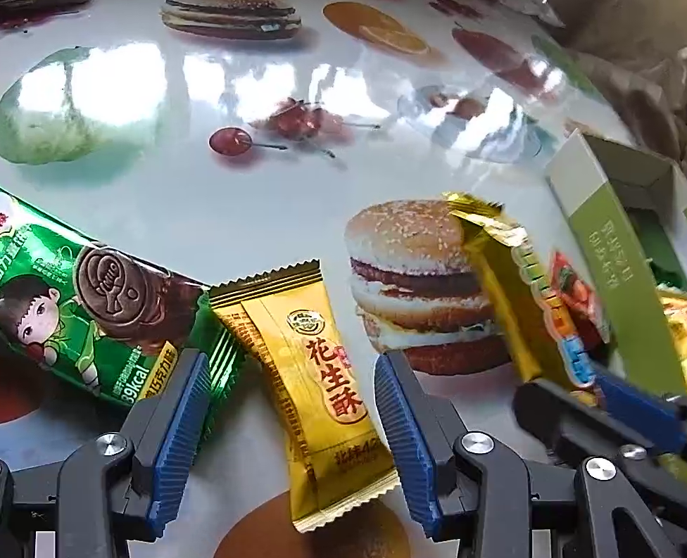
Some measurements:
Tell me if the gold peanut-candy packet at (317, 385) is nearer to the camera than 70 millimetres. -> No.
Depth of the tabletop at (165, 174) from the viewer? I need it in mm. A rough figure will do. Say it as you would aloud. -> One hundred sixty-one millimetres.
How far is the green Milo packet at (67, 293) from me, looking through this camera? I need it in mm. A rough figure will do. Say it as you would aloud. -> One hundred twelve millimetres.
